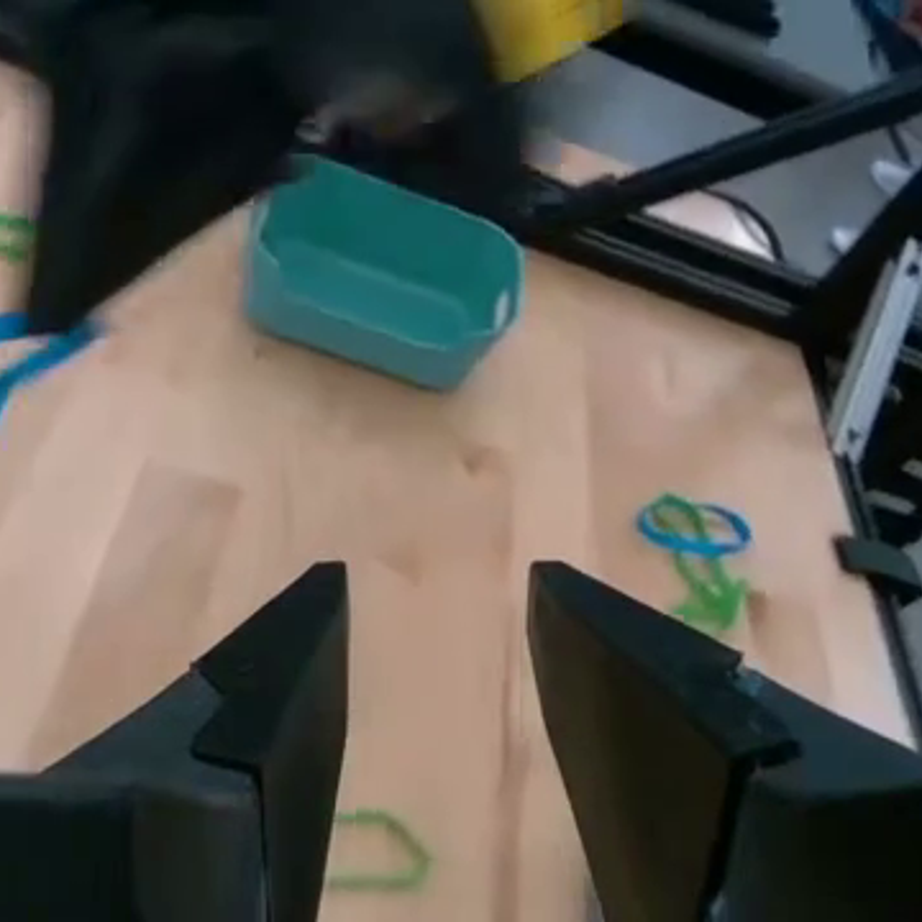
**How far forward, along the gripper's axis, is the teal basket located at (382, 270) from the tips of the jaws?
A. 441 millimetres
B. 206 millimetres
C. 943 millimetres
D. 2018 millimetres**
A

